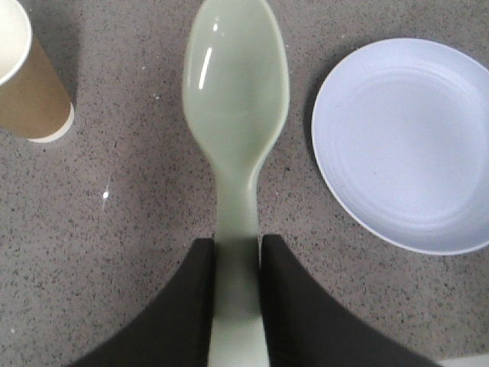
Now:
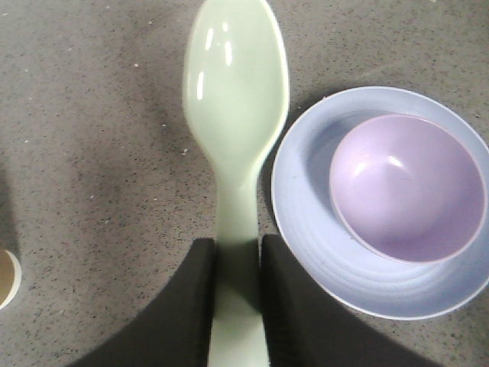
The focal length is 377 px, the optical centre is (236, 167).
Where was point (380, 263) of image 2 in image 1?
[396, 200]
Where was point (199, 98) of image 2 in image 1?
moved
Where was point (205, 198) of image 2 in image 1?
hidden
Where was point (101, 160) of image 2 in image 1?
[165, 45]
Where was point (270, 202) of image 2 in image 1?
[308, 121]
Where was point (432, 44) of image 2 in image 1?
out of view
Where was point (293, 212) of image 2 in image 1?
[328, 132]
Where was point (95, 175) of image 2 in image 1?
[157, 56]
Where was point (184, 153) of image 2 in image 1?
hidden
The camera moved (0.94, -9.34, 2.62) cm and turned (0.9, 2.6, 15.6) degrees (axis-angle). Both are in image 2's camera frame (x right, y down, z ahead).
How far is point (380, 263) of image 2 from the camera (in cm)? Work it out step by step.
Same point in image 1: (396, 200)
Lens distortion: small
With the camera's turn undone = (396, 200) rotated by (-0.9, -2.6, -15.6) degrees = (380, 164)
Disparity in y = 164 - 263 = -99 px
Pixels from centre = 164 - 167 = -3 px
Depth = (focal length * move down - pixels from centre * move ahead) / disparity = (377 * (-9.34) - (-3) * 2.62) / (-99) = (-3521.18 - (-7.86)) / (-99) = -3513.32 / (-99) = 35.5 cm
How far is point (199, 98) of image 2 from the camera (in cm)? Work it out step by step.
Same point in image 1: it moved, so can't triangulate
Depth ≈ 12.4 cm
